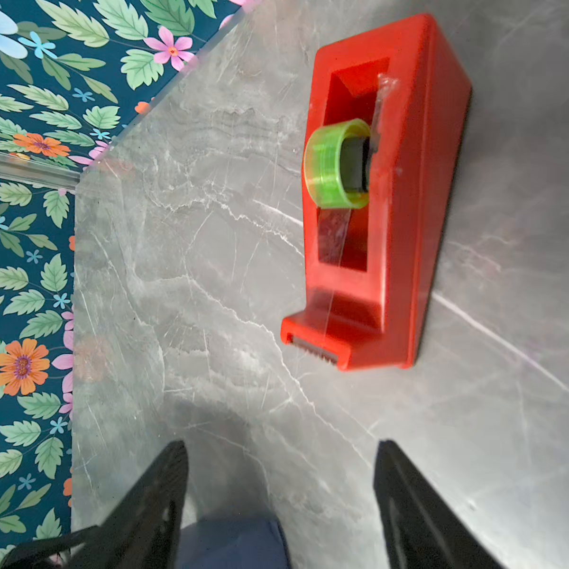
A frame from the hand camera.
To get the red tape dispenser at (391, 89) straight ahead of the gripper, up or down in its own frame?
The gripper should go up.

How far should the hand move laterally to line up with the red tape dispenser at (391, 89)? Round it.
5 cm right.

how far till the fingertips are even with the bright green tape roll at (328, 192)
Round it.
I'd say 9 cm.

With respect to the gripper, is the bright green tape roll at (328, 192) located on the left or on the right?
right

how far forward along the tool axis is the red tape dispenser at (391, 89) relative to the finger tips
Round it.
9 cm or so.

